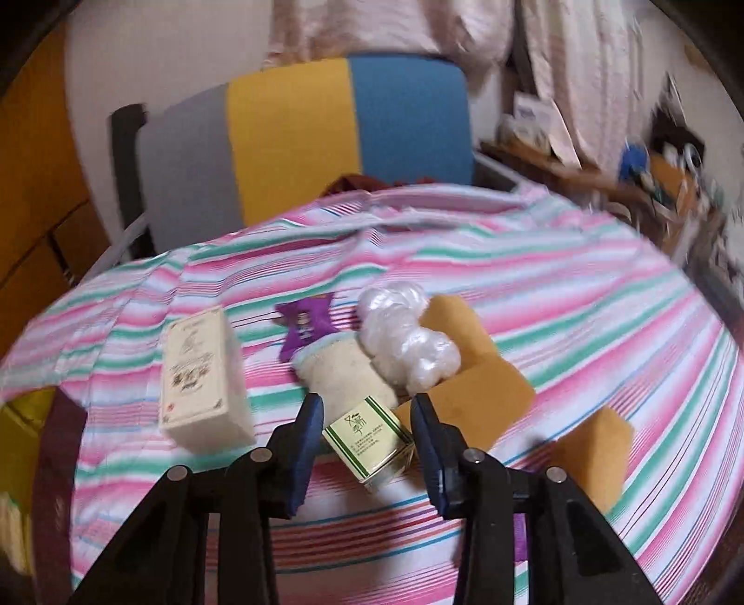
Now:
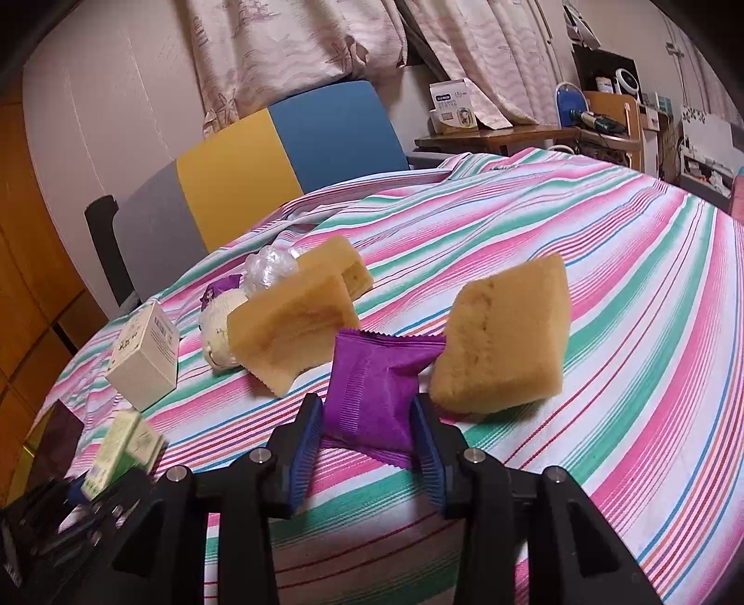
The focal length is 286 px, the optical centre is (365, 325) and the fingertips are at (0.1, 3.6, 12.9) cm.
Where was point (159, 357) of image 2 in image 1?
[239, 407]
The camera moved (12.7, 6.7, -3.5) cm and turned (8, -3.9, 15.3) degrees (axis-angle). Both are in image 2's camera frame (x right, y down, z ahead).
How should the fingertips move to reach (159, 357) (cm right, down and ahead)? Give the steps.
Match in image 1: (239, 407)
Lens distortion: too large to triangulate
Estimated depth: about 19.9 cm
Right of the camera: about -17.8 cm
Down from the camera: about 2.7 cm
From the fingertips = (right, down, depth) - fingertips = (-17.8, 2.7, 19.9) - (0.1, 3.6, 12.9) = (-17.9, -0.9, 7.0) cm
If I closed now, would that point be between the fingertips? no
